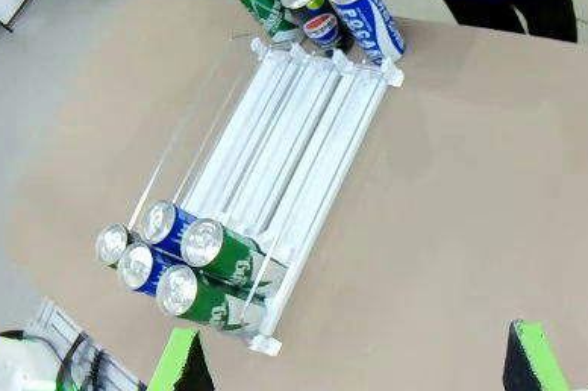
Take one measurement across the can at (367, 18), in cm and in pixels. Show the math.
Physical span ≈ 4.8 cm
Endpoints: (350, 28), (385, 8)
Apparent span = √((385 - 350)² + (28 - 8)²) = 40 px
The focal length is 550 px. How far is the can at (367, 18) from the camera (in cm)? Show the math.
Distance = focal length · physical span / apparent span = 550 · 4.8 / 40 = 66.0 cm
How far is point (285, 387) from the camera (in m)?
0.583
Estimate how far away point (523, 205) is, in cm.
56.9
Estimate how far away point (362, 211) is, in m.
0.640
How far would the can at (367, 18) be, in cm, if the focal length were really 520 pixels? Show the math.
Distance = focal length · physical span / apparent span = 520 · 4.8 / 40 = 62.4 cm
